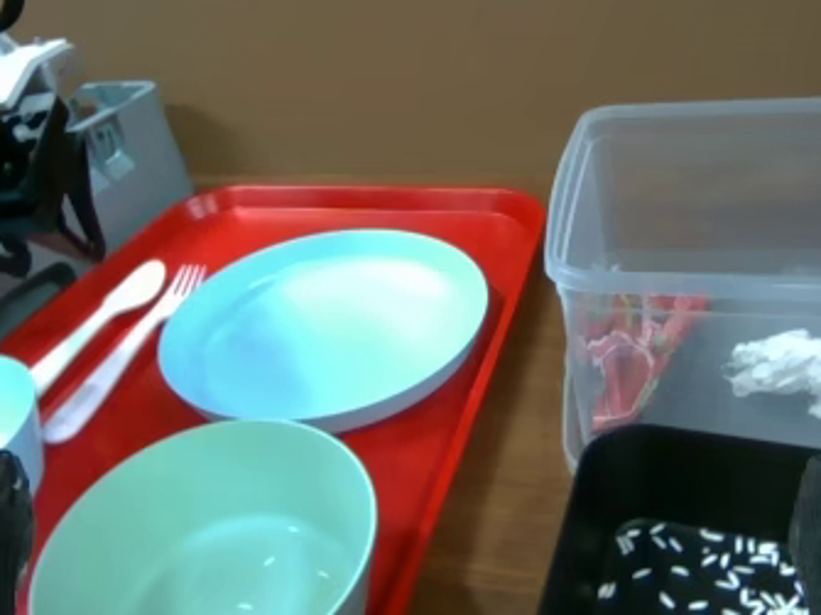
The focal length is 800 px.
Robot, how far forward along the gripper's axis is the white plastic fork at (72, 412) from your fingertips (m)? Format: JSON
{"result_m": 0.261}

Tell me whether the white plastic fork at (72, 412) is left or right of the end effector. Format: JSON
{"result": "left"}

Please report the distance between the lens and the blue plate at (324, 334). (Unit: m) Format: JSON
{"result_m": 0.454}

